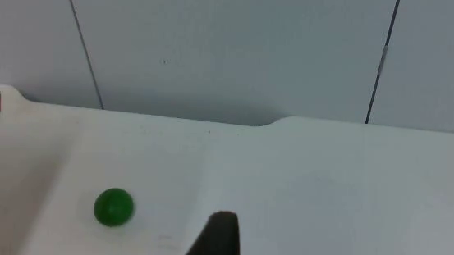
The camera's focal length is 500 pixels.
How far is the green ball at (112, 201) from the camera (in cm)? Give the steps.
Physical span ≈ 4.4 cm
Opposite edges: (110, 188), (116, 225)
Span in pixels = √((116 - 110)² + (225 - 188)²) = 37 px
Depth = focal length × physical span / span in pixels = 500 × 4.4 / 37 = 59.5 cm
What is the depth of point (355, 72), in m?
0.66
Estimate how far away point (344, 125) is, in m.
0.73
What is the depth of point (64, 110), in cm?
73.8
